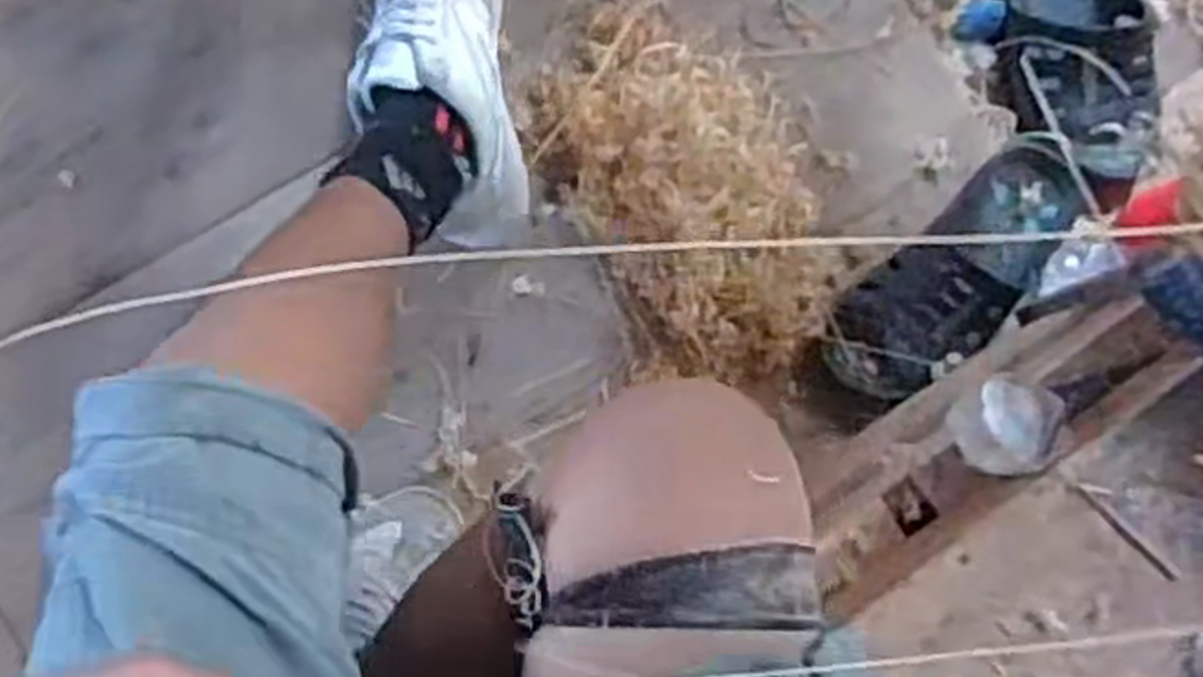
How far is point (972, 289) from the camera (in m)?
0.859
